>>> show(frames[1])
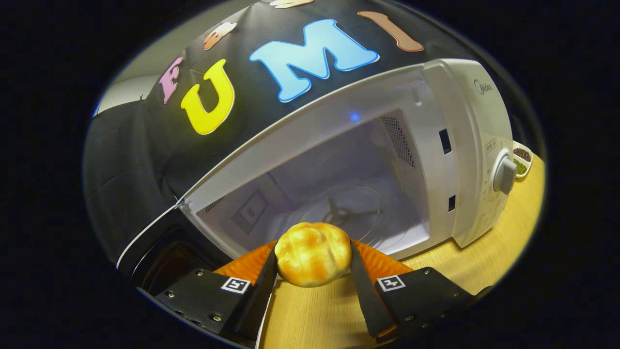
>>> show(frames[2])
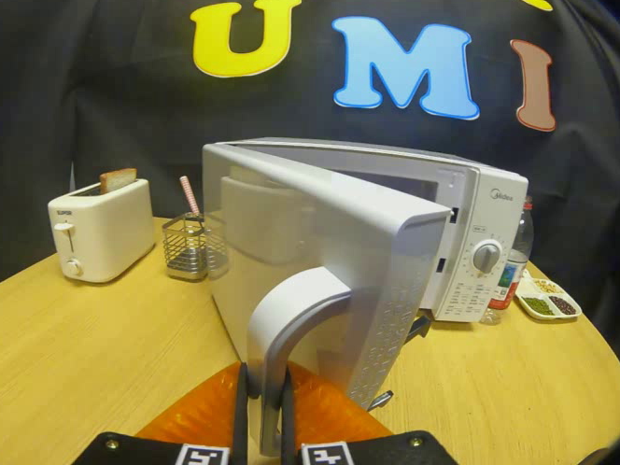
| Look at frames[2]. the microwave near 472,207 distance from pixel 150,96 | 84cm |
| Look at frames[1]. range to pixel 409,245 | 15cm |
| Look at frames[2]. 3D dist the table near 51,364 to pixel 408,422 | 39cm |
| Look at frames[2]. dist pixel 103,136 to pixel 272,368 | 98cm |
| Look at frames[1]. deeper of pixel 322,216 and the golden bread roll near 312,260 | pixel 322,216 |
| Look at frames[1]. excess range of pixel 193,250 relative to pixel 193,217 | 45cm |
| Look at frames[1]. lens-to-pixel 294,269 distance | 10cm |
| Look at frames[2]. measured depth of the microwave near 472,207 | 31cm |
